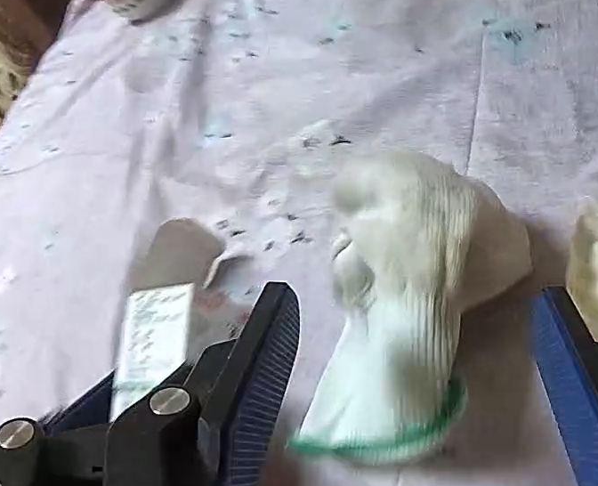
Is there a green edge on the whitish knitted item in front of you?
Yes, the knitted item has a green edge.

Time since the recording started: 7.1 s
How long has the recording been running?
7.1 seconds

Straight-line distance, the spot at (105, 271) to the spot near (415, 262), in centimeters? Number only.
19.7

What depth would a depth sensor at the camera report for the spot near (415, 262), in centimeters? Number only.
14.3

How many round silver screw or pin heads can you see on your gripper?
Two round silver heads are visible on the gripper.

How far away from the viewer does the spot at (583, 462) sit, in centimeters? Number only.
7.5

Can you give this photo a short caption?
Gripper reaching toward a whitish knitted item

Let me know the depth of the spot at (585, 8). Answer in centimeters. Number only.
20.9

